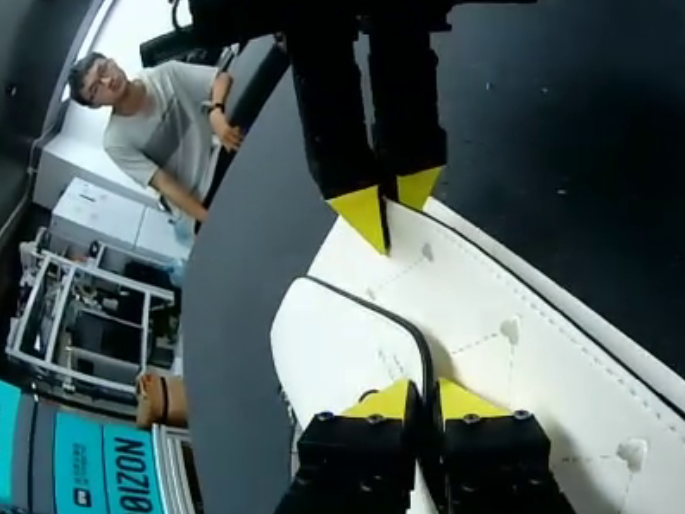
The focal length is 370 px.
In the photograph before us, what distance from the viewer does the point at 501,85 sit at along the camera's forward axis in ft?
0.595

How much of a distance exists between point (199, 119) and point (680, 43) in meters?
1.547

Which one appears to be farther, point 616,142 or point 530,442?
point 616,142

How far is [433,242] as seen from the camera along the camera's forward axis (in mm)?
133

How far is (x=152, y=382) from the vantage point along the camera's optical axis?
0.945m

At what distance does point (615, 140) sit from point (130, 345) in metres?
3.562

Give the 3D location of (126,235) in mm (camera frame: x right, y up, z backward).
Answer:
(-2599, 237, -3800)

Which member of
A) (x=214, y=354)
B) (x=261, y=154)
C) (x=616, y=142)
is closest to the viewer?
(x=616, y=142)

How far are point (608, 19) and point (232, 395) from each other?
453 millimetres

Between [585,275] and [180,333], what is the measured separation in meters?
4.002

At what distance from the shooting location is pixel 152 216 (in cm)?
437.2

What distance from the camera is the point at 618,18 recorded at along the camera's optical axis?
122mm

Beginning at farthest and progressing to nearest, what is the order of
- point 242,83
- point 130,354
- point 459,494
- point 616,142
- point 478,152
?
point 130,354
point 242,83
point 478,152
point 616,142
point 459,494

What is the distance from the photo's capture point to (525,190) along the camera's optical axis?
152mm

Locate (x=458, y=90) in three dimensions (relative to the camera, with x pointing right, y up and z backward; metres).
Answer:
(0.071, 0.109, -0.211)

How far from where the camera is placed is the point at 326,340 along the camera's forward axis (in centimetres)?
17.2

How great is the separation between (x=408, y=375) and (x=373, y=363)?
21mm

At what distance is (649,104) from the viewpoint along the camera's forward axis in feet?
0.346

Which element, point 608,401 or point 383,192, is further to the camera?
point 383,192

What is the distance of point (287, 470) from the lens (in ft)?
0.814

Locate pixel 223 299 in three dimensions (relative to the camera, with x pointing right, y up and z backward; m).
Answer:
(-0.159, -0.055, -0.464)

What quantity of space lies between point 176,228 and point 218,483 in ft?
14.757

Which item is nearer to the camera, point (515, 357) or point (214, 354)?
point (515, 357)
